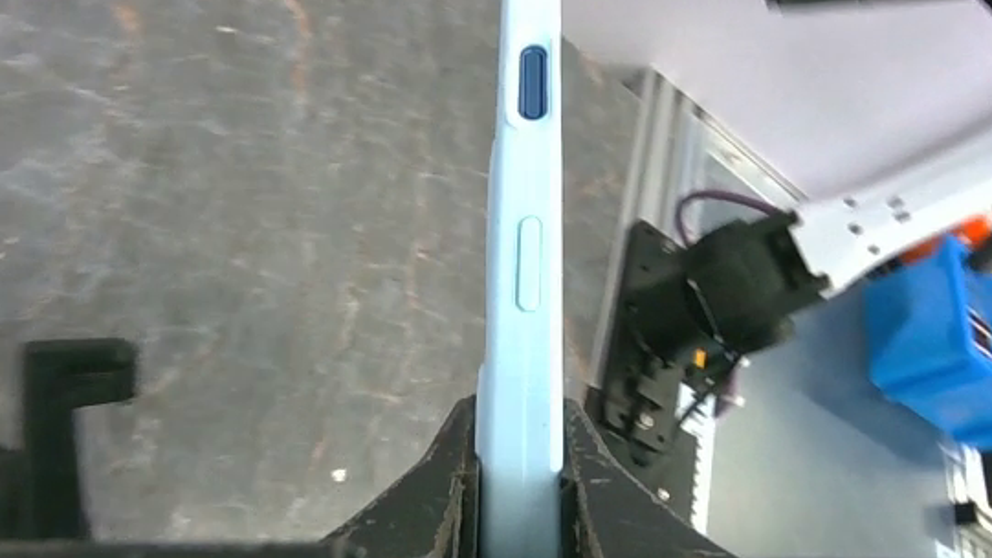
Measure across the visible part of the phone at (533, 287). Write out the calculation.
True span ≈ 1.2 cm
Edge pixels: (486, 287), (562, 287)
Apparent span = 562 - 486 = 76 px
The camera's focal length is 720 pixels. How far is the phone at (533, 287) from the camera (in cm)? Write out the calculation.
Depth = focal length × true span / apparent span = 720 × 1.2 / 76 = 11.4 cm
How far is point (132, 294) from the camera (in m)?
0.361
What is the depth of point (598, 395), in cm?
52.7
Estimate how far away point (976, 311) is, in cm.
82.6
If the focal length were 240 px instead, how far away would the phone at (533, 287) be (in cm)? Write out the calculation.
Depth = focal length × true span / apparent span = 240 × 1.2 / 76 = 3.8 cm
